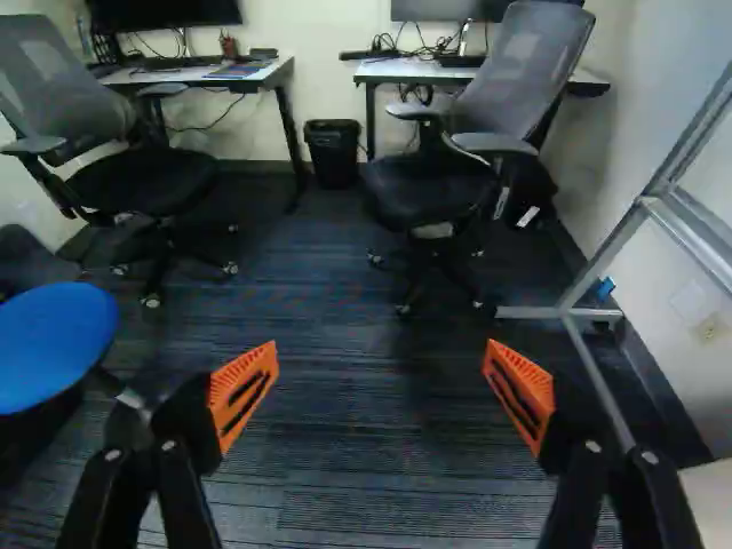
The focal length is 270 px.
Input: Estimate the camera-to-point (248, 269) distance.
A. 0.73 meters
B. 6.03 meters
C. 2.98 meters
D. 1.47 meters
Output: D
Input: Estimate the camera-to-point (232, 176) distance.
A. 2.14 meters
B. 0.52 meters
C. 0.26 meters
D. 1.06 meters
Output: A
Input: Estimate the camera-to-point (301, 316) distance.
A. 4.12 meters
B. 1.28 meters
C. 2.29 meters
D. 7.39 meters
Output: B
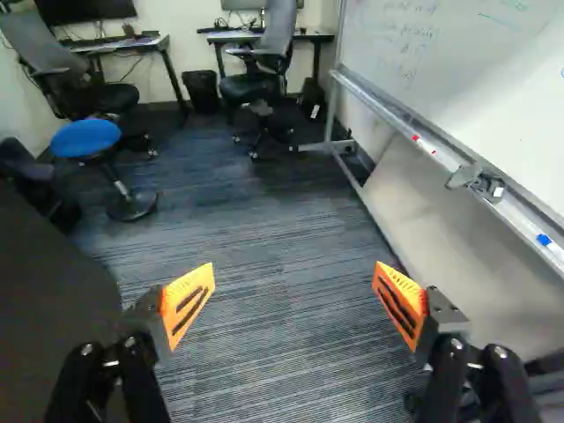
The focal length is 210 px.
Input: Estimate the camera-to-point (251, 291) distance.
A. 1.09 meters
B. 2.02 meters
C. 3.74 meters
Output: A
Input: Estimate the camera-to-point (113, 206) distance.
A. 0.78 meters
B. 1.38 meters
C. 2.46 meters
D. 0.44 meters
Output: B
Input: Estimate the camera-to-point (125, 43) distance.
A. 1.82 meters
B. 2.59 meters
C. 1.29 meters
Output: A
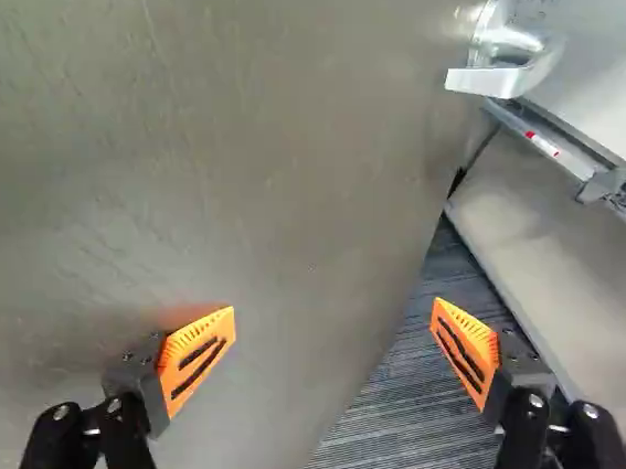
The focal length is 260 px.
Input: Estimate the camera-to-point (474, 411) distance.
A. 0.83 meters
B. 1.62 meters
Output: A
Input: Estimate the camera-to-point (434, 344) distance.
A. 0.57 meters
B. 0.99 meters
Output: B
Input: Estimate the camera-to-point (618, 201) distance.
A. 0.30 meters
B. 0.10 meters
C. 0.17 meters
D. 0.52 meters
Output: D
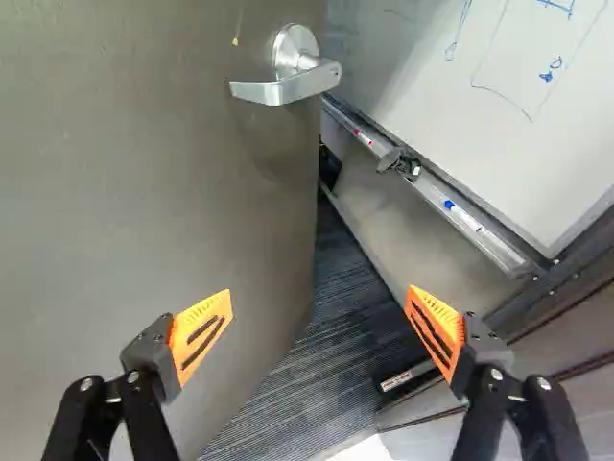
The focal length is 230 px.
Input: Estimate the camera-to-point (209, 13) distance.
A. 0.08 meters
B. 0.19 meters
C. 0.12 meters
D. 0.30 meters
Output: B
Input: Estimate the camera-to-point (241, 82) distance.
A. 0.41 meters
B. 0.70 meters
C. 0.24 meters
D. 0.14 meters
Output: C
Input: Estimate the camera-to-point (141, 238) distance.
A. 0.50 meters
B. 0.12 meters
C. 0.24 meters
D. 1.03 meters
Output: C
